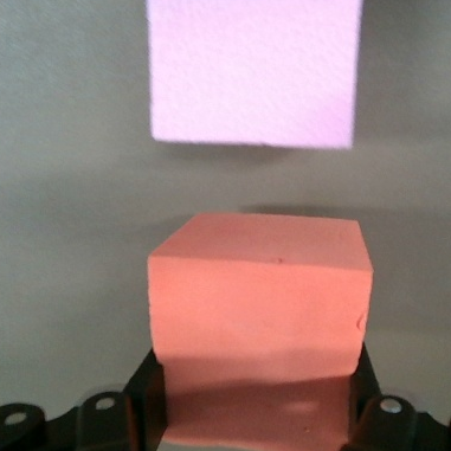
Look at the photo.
If you index the photo as a matrix with rows counted from the top, does the orange block at (259, 297) sit in a later row than the pink block at (255, 1)?

yes

If you read the image row by row starting at the bottom edge, which of the orange block at (259, 297) or the pink block at (255, 1) comes up first?

the orange block

